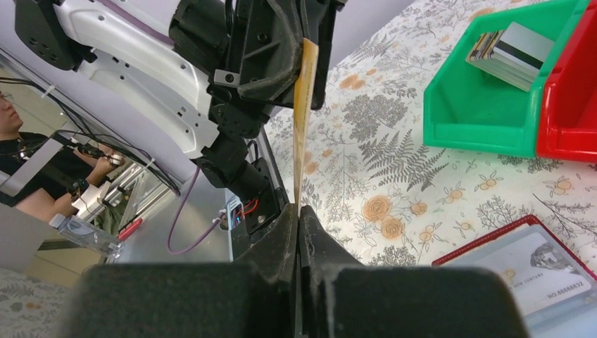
Q1. How far should the hand move laterally to line up with the green bin at pixel (486, 113)?
A1. Right by 237 mm.

Q2. What forward distance along the gripper's axis separates the fingertips from the green bin at pixel (486, 113)?
A2. 225 mm.

